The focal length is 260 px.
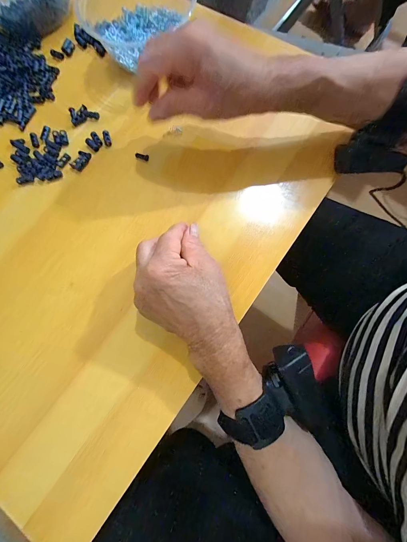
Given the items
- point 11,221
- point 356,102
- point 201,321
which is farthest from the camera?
point 11,221

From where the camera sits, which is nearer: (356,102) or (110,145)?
(356,102)

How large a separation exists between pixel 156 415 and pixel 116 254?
169mm

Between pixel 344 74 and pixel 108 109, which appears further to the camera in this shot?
pixel 108 109

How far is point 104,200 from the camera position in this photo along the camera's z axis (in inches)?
11.86

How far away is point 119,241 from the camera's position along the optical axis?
0.944ft

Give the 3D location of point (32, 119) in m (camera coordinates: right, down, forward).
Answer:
(-0.220, -0.195, 0.328)

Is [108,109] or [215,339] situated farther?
[108,109]

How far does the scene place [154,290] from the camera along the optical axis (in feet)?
0.677

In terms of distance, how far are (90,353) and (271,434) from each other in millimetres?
185

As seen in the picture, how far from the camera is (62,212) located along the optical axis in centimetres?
29.8

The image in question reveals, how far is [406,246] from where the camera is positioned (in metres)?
0.371

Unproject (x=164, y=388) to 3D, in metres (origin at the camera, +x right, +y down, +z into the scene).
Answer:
(-0.038, 0.113, 0.246)

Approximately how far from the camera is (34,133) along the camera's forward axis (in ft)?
1.057

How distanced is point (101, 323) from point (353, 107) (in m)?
0.328

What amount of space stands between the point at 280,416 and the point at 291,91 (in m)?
0.288

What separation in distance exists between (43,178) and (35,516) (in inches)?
13.53

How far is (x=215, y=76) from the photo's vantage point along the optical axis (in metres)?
0.220

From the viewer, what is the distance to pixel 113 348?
0.852 ft

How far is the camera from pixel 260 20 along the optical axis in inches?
49.02

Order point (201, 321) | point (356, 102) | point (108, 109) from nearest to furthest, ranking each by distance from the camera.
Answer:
1. point (201, 321)
2. point (356, 102)
3. point (108, 109)

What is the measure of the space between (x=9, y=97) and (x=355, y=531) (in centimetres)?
59.8

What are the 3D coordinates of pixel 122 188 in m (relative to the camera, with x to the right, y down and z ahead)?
(-0.097, -0.098, 0.305)
